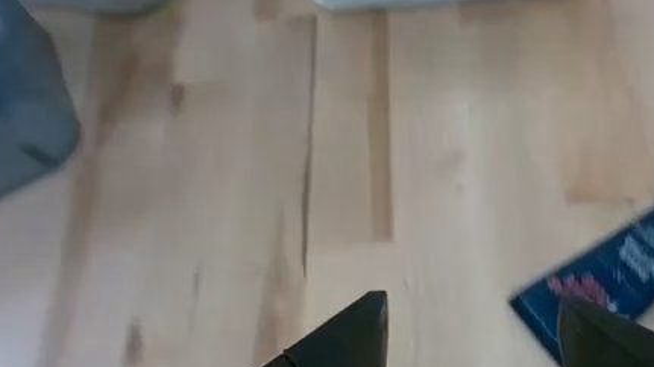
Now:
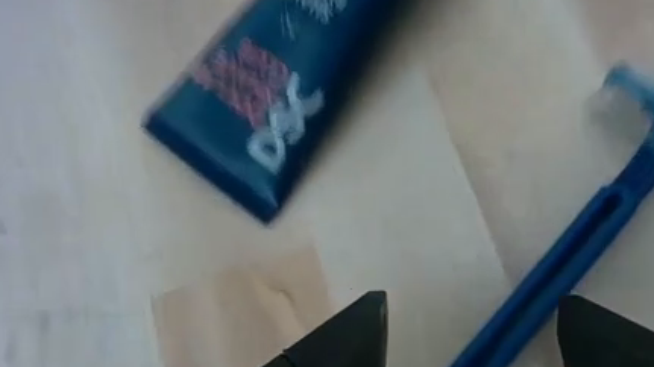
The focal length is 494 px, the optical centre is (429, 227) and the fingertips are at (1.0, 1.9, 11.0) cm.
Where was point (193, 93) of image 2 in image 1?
[544, 291]
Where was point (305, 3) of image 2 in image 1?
[633, 267]
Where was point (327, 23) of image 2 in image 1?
[644, 282]
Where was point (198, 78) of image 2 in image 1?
[550, 284]
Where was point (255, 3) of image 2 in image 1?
[596, 249]
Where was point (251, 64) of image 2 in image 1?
[588, 287]
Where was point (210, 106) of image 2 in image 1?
[556, 304]
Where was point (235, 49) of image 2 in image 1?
[580, 275]
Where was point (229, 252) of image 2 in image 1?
out of view
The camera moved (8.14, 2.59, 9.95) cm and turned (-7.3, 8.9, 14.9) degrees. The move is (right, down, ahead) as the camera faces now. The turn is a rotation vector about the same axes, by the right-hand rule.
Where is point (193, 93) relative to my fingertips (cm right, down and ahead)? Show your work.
Same point in image 1: (544, 291)
Lens distortion: small
With the camera's turn undone = (544, 291) rotated by (7.3, -8.9, -14.9) degrees = (470, 207)
Shift in x = 470 - 193 = 277 px
Pixels from centre = 470 - 429 = 41 px
Depth = (focal length · move right - pixels from centre · move ahead) / shift = (494 · 8.14 - 41 · 9.95) / 277 = (4021.16 - 407.95) / 277 = 3613.21 / 277 = 13.0 cm
Right of the camera = (x - centre x) · depth / focal length = (193 - 429) · 13.0 / 494 = -6.2 cm
Down from the camera = (y - centre y) · depth / focal length = (93 - 227) · 13.0 / 494 = -3.5 cm
Offset = (right, down, depth) - fingertips = (-6.2, -3.5, 13.0) - (1.0, 1.9, 11.0) = (-7.2, -5.4, 2.0) cm
Between the fingers? no
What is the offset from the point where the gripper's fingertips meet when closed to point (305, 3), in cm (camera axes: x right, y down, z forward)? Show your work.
Same point in image 1: (633, 267)
Lens distortion: small
With the camera's turn undone = (633, 267) rotated by (7.3, -8.9, -14.9) degrees = (545, 162)
Shift in x = 545 - 305 = 240 px
Pixels from centre = 545 - 429 = 116 px
Depth = (focal length · move right - pixels from centre · move ahead) / shift = (494 · 8.14 - 116 · 9.95) / 240 = (4021.16 - 1154.2) / 240 = 2866.96 / 240 = 11.9 cm
Right of the camera = (x - centre x) · depth / focal length = (305 - 429) · 11.9 / 494 = -3.0 cm
Down from the camera = (y - centre y) · depth / focal length = (3 - 227) · 11.9 / 494 = -5.4 cm
Offset = (right, down, depth) - fingertips = (-3.0, -5.4, 11.9) - (1.0, 1.9, 11.0) = (-4.0, -7.3, 0.9) cm
Between the fingers? no
